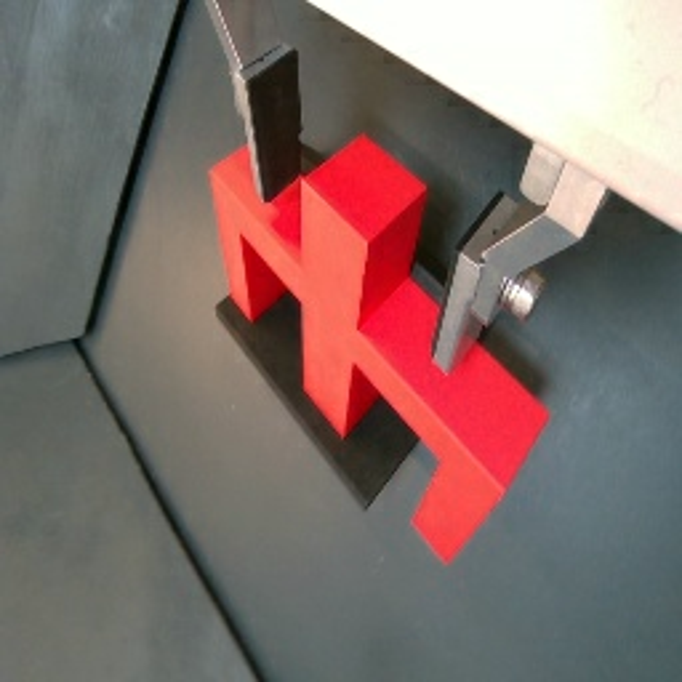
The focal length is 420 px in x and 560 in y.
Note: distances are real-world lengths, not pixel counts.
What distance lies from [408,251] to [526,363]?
3.09 inches

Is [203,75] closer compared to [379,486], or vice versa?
[379,486]

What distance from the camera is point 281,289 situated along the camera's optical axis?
242 millimetres

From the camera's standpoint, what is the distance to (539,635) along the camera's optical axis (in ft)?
0.63

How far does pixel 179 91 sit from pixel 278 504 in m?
0.23

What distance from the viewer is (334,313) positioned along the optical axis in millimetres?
159

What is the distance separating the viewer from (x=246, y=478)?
282 mm

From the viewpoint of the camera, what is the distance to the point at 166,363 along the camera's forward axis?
320 millimetres

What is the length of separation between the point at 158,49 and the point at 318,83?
135mm

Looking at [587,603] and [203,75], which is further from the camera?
[203,75]

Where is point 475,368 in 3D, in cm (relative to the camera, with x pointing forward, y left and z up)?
(14.7, -5.0, -0.8)

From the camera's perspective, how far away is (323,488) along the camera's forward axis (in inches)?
9.84

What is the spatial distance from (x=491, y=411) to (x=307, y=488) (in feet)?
0.47

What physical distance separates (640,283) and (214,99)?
0.851 feet

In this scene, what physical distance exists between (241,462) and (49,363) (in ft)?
0.71

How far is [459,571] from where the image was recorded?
0.21 m

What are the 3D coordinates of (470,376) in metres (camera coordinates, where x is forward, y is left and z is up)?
(0.146, -0.048, -0.010)

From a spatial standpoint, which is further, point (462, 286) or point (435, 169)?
point (435, 169)

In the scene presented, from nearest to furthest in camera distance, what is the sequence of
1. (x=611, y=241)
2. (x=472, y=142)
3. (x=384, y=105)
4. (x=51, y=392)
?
1. (x=611, y=241)
2. (x=472, y=142)
3. (x=384, y=105)
4. (x=51, y=392)

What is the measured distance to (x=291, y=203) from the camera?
18.0cm

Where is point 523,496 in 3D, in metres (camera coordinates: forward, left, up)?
(0.193, -0.089, -0.055)

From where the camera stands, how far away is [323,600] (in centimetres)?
25.3

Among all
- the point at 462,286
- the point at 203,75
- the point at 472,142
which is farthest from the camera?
the point at 203,75
